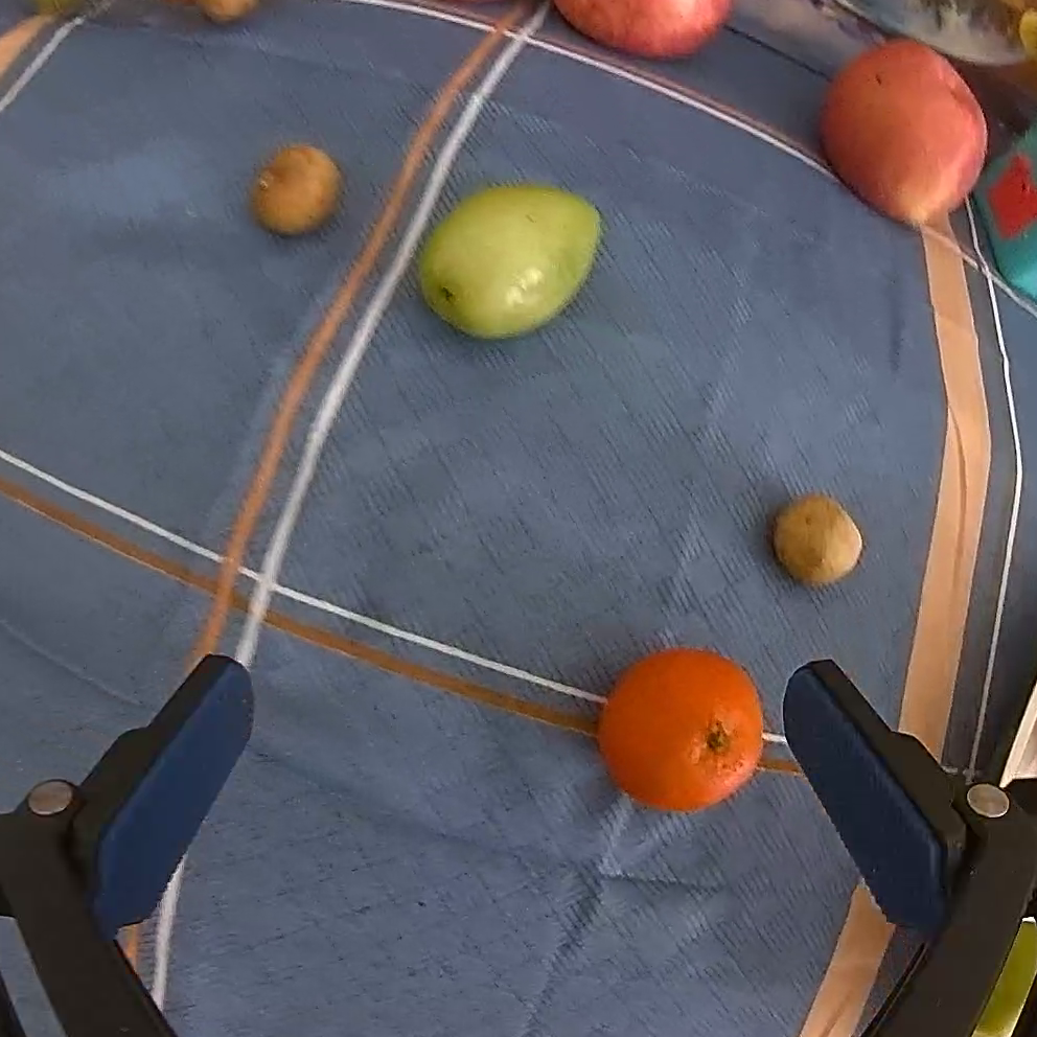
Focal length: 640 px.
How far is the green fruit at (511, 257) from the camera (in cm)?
16.5
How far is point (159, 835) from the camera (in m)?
0.065
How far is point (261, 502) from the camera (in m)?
0.152
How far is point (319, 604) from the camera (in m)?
0.148
